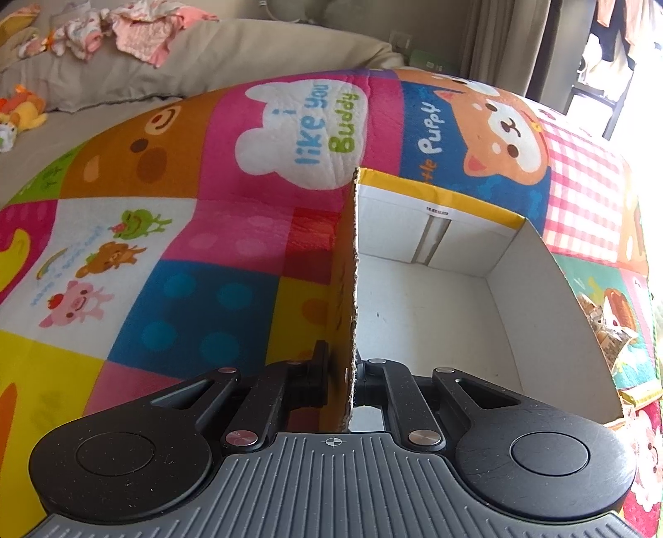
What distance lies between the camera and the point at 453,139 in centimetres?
29.3

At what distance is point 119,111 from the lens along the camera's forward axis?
0.683m

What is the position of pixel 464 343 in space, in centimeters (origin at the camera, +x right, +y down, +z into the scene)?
(8.9, 4.8, 19.5)

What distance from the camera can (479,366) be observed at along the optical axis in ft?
0.608

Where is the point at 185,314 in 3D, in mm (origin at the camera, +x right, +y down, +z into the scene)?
(-98, 27, 186)

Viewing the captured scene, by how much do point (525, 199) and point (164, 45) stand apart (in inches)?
41.04

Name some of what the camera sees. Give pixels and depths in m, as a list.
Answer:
- yellow cardboard box (538, 298): 0.184 m

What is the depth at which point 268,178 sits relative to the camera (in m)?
0.287

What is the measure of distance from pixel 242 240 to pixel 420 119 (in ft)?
0.720

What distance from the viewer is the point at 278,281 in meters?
0.225

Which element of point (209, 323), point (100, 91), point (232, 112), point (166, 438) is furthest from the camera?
point (100, 91)

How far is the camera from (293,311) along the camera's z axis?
209mm

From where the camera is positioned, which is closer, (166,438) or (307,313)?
(166,438)

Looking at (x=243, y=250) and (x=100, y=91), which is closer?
(x=243, y=250)

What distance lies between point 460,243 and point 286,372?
17.8 cm

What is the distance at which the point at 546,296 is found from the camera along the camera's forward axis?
0.178m

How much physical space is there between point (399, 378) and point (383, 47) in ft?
3.075

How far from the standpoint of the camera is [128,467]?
0.141 ft
